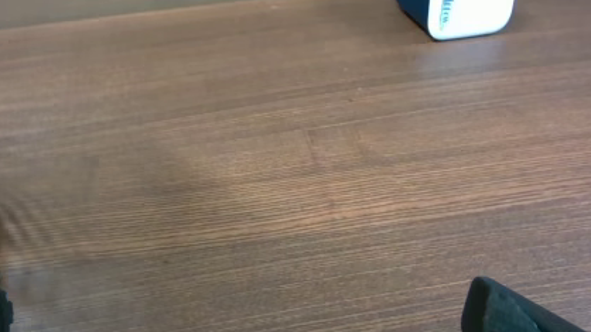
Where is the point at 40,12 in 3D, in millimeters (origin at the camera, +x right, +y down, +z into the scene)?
(-327, -197, 540)

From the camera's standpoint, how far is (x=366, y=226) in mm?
299

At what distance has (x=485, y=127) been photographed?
37.5 cm

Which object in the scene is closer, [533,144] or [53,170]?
[53,170]

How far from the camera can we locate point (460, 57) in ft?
1.497

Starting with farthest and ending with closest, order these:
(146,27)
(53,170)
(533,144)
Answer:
(146,27) > (533,144) > (53,170)

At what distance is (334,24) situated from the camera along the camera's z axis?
0.515 m

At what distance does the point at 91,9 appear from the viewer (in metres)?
0.554

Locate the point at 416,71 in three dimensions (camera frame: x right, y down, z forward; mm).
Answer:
(110, -88, 437)

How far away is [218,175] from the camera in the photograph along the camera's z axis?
33.1 cm

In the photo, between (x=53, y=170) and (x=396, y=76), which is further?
(x=396, y=76)

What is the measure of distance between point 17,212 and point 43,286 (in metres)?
0.074

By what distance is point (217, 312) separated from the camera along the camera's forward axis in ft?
0.824

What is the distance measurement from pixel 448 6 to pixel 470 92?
0.336 ft

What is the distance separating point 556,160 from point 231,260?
0.240m

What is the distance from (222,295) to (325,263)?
0.063 meters

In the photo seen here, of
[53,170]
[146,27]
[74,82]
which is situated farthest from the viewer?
[146,27]

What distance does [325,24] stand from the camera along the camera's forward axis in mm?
515

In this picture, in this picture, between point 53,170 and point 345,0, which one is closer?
point 53,170

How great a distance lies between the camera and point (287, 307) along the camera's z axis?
0.256m

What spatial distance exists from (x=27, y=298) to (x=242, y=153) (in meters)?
0.174

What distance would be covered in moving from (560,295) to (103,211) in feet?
0.908

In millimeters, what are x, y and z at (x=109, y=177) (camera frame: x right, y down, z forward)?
(-139, 9, 329)
